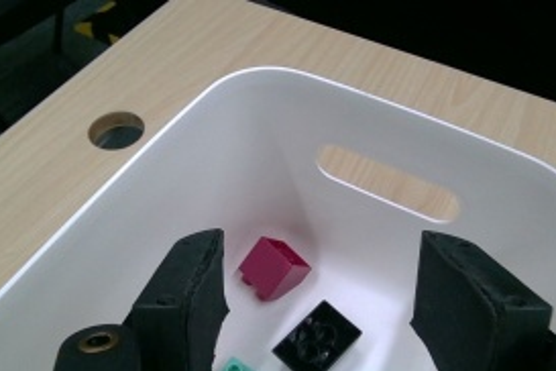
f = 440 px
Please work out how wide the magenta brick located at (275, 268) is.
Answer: 3.7 centimeters
